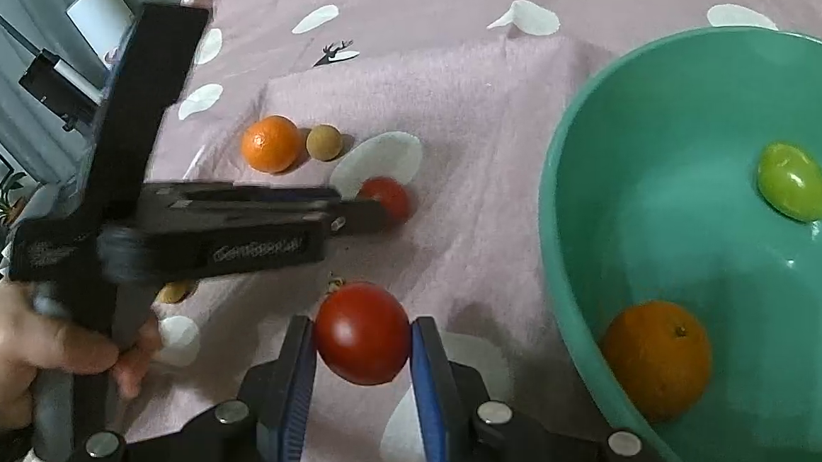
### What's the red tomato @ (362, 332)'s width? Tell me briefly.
0.026 m or so.

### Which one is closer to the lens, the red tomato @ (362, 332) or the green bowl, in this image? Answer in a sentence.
The nearer one is the red tomato.

